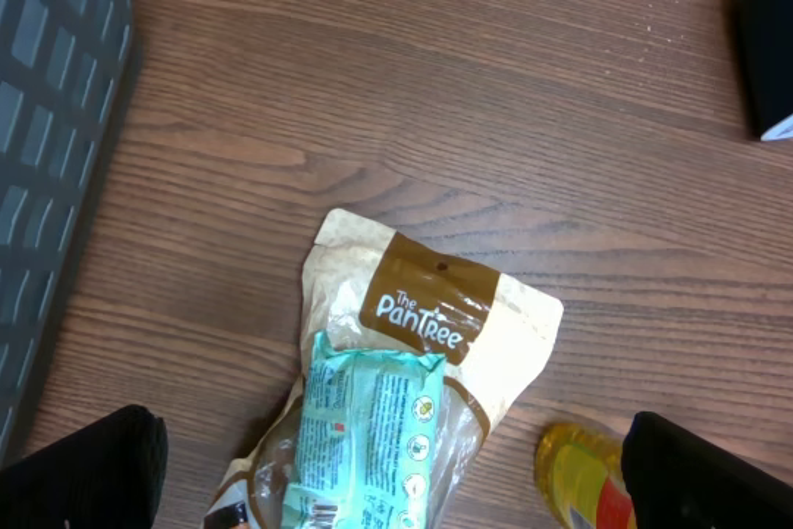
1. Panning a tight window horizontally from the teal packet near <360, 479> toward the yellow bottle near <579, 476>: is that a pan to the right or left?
right
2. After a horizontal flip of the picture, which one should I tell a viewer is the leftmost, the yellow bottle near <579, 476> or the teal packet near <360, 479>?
the yellow bottle
